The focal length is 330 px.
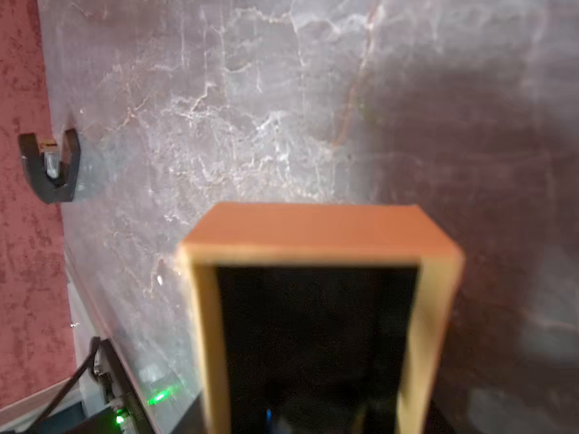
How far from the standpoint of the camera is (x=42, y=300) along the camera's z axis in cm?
54.1

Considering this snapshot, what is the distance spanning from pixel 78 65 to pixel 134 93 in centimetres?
13.3

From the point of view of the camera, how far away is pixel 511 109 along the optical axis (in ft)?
0.21

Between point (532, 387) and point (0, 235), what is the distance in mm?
600

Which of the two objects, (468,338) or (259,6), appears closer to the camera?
(468,338)

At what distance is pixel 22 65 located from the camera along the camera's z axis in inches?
16.15

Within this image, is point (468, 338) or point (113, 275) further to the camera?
point (113, 275)

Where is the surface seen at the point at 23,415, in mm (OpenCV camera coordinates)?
(-445, 310, 584)

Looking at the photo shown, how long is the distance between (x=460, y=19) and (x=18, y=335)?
2.257ft

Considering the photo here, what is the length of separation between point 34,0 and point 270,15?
0.45 m

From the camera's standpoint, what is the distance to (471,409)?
0.267ft

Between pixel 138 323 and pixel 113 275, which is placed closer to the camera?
pixel 138 323

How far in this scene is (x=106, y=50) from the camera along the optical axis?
0.24 metres

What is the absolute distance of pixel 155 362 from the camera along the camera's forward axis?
280 mm

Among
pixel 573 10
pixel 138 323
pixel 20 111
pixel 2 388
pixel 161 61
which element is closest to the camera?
pixel 573 10

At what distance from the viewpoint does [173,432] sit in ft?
0.24

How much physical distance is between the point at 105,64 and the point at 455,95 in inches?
9.98

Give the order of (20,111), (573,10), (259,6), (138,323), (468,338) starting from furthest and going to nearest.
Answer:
1. (20,111)
2. (138,323)
3. (259,6)
4. (468,338)
5. (573,10)

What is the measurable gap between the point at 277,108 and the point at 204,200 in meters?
0.07

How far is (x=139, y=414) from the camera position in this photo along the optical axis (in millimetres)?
329

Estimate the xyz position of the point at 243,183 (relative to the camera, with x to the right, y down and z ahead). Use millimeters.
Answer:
(-19, -13, 139)

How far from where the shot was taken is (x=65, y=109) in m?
0.36

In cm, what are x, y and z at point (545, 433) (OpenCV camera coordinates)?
(5.6, 4.4, 7.0)
